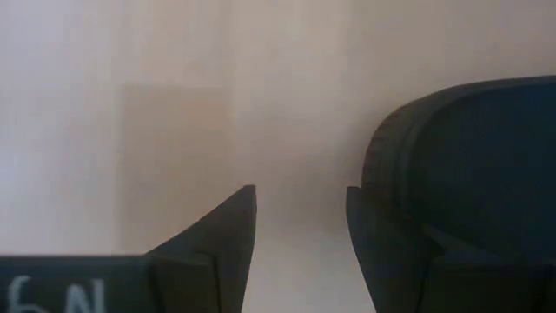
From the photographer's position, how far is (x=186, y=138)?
0.129 m

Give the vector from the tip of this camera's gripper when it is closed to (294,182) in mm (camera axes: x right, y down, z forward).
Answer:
(-3, -7, 23)

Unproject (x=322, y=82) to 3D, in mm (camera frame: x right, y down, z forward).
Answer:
(20, -33, 128)

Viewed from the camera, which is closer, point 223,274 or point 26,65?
point 223,274

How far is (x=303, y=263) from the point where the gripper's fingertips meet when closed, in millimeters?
43

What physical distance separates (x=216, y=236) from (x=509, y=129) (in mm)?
124

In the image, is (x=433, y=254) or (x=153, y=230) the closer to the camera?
(x=433, y=254)

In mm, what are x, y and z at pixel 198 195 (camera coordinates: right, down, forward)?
(-37, 18, 132)

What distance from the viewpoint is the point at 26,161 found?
0.127 metres

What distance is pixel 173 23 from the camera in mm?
123

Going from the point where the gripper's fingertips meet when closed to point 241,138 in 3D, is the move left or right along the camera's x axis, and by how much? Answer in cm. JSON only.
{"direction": "left", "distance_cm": 2.7}

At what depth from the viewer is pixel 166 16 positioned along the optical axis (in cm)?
12.3

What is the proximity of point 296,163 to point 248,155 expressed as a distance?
0.87 inches

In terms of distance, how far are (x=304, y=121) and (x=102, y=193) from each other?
0.325ft

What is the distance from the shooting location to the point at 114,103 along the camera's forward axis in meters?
0.126

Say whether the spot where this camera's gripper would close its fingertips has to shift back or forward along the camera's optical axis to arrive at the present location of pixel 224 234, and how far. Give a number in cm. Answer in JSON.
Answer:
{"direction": "back", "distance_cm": 4.0}

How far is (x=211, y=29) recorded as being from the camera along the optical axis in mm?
124

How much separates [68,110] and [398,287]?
5.73 inches

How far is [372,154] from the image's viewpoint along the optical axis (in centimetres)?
12.5

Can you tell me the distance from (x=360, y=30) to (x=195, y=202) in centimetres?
10.8

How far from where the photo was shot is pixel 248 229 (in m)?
0.089

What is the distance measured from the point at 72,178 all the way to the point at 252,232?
93mm

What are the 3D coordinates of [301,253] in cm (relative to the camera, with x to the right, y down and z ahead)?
(1.1, 4.6, 13.6)

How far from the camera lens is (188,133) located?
0.128 metres

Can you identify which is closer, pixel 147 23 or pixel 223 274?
pixel 223 274
